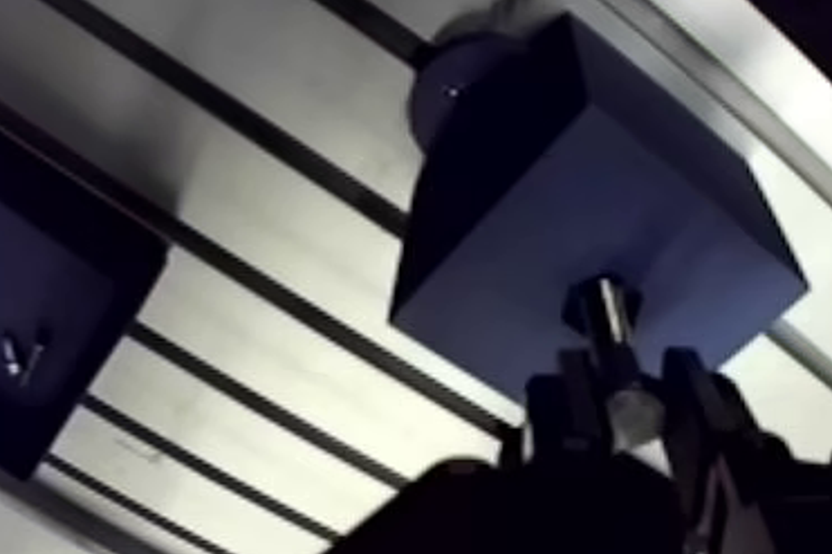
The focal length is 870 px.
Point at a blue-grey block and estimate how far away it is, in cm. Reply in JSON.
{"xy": [581, 185], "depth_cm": 18.6}
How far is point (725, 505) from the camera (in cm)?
13.3
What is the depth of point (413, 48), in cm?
24.7
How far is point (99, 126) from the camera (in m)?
0.257
